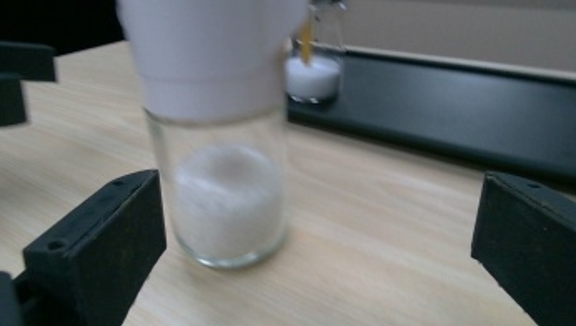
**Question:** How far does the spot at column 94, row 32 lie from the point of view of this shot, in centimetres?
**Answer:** Somewhere near 113.9 centimetres.

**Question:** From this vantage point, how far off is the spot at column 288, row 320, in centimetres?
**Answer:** The spot at column 288, row 320 sits about 15.2 centimetres away.

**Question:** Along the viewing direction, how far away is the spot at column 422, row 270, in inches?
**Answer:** Maybe 6.9 inches.

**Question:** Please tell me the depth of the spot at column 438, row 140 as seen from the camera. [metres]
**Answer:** Close to 0.252 metres.

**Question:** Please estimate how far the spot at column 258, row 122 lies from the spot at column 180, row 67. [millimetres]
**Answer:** Roughly 36 millimetres in a straight line.

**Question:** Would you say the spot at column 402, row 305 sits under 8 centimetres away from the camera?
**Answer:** No

